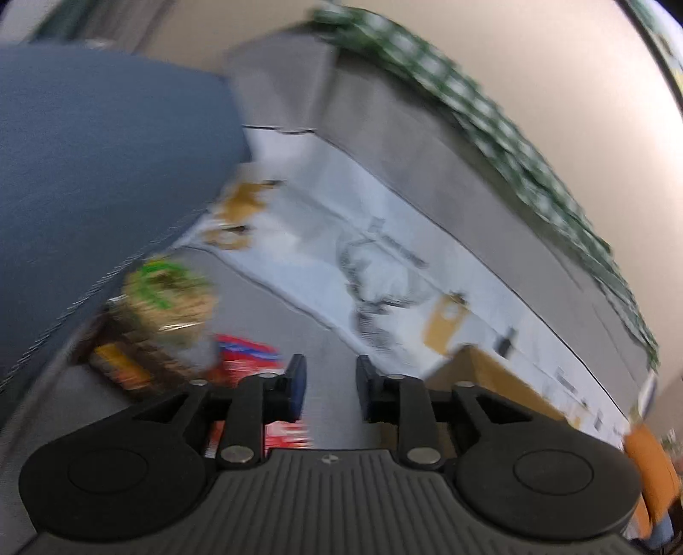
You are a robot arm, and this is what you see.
### What depth does the camera see the spot at [489, 78] at? [millimeters]
approximately 522 millimetres

### What depth does the camera see the spot at [299, 285] at? [millimeters]
approximately 413 millimetres

### What depth does the camera see the spot at [490, 122] at? [millimeters]
approximately 454 millimetres

### What depth does the camera see the spot at [468, 109] at? [millimeters]
approximately 439 millimetres

### What depth does the camera see the spot at [216, 267] at? [millimeters]
approximately 334 millimetres

### What depth does the camera see the spot at [444, 129] at? [millimeters]
approximately 464 millimetres

### Judging from the image, how far is the spot at [216, 267] from the spot at [299, 285]? [millimeters]
approximately 118 millimetres

